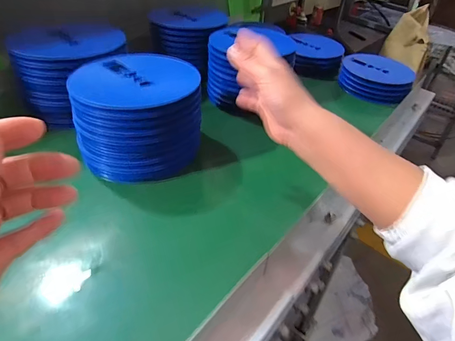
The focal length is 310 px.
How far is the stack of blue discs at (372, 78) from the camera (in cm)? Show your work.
Edge pixels: (340, 66), (411, 89)
Real span ≈ 18.6 cm
Span in the image = sqrt((411 - 340)^2 + (89 - 66)^2) = 75 px
Depth = focal length * real span / span in the image = 310 * 18.6 / 75 = 76.9 cm
